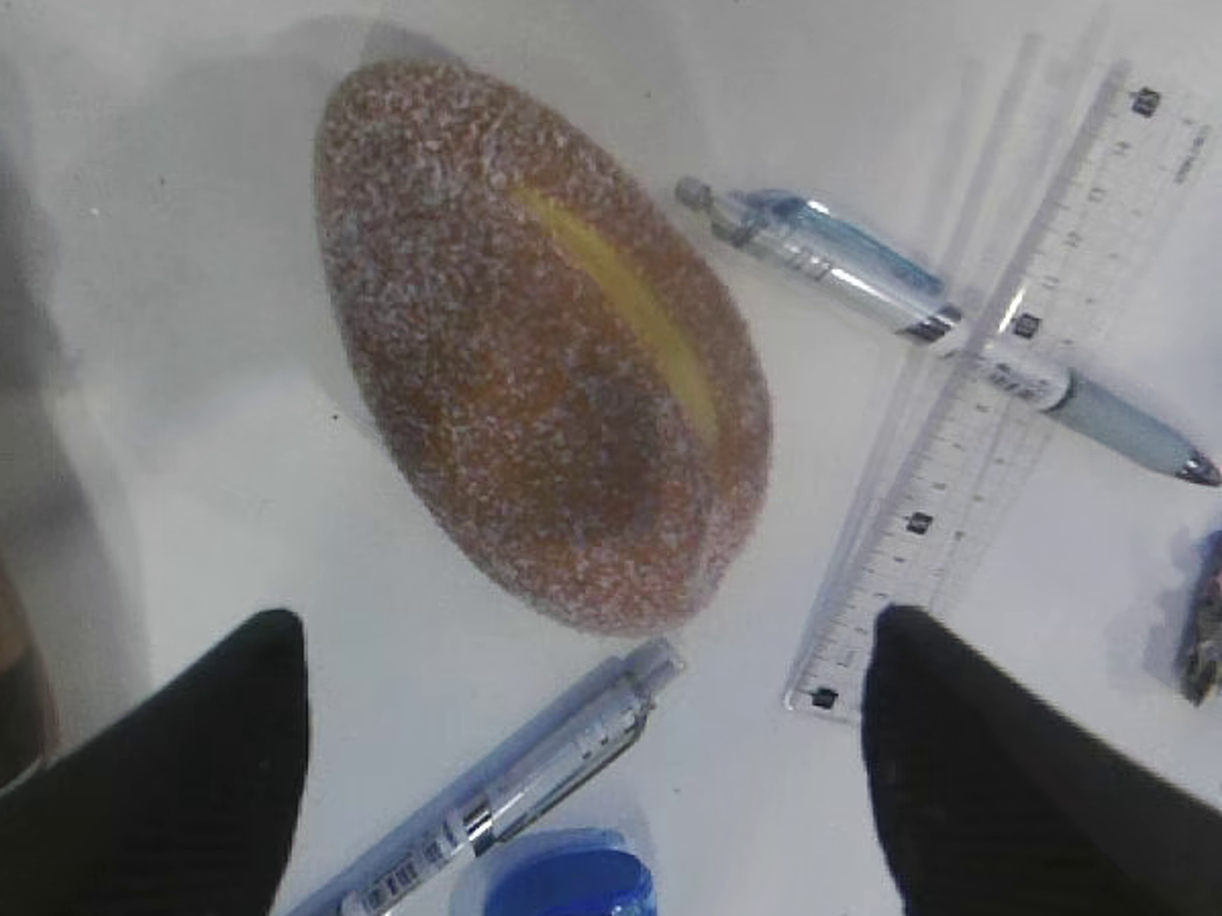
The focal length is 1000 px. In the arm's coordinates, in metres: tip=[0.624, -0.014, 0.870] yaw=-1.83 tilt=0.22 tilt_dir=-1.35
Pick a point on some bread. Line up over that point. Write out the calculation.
Bread: pixel (529, 349)
Spot straight below the gripper: (541, 561)
Offset right in the picture ≈ -0.003 m
Offset up in the picture ≈ 0.033 m
Picture right, in the arm's axes = (cos(yaw), sin(yaw)) = (cos(-1.83), sin(-1.83)) = (-0.256, -0.967)
Picture up, in the arm's axes = (-sin(yaw), cos(yaw)) = (0.967, -0.256)
Move = offset right × picture right + offset up × picture up = -0.003 × (-0.256, -0.967) + 0.033 × (0.967, -0.256) = (0.033, -0.006) m
New position = tip + move = (0.624, -0.014) + (0.033, -0.006) = (0.657, -0.020) m
Distance to move = √(0.033² + (-0.006)²) = 0.034 m
Lined up to begin with (within 0.02 m)? 0.034 ≥ 0.02, so no
